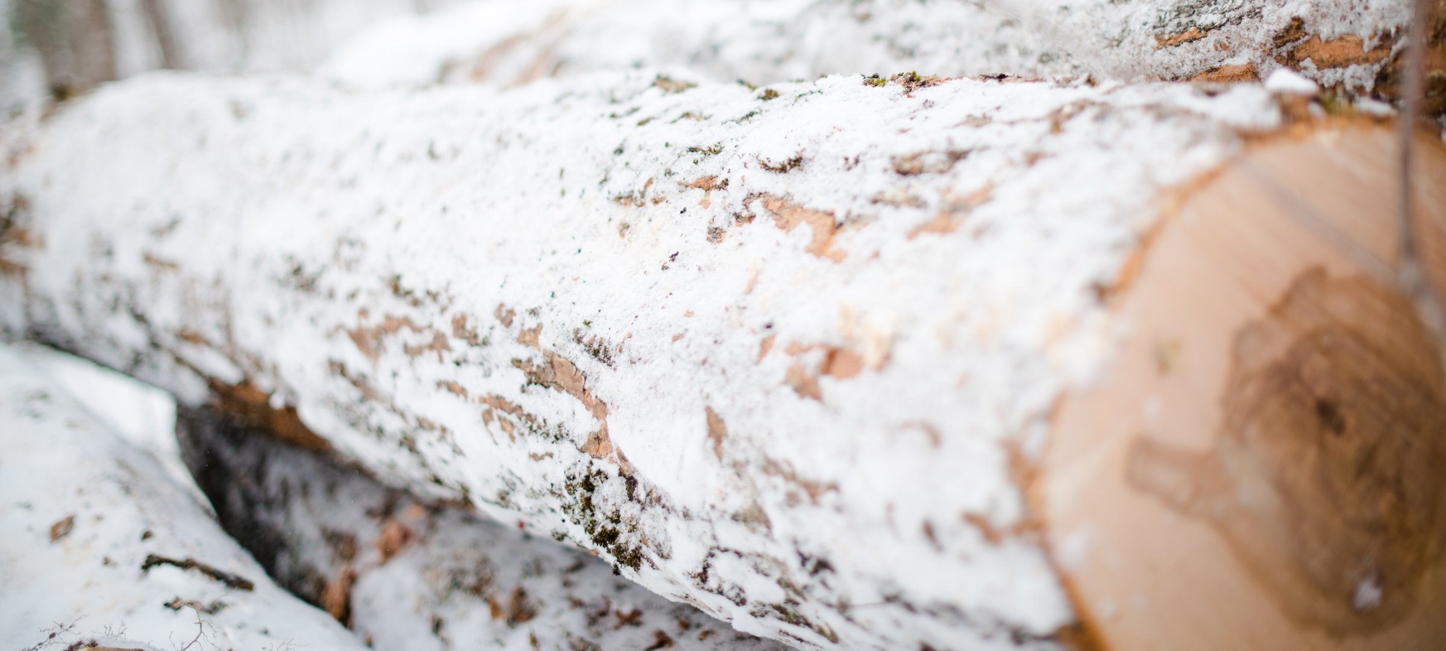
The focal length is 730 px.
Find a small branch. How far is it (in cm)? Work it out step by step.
Position in the image: (201, 569)
Edge pixels: (146, 557), (255, 585)
Size in the image = √((255 - 146)² + (585 - 557)²) = 113 px
Real size ≈ 6.5 cm
Depth = focal length × real size / size in the image = 730 × 6.5 / 113 = 42.0 cm
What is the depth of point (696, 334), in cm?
29.5
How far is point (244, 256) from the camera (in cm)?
48.9
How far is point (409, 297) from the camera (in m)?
0.400
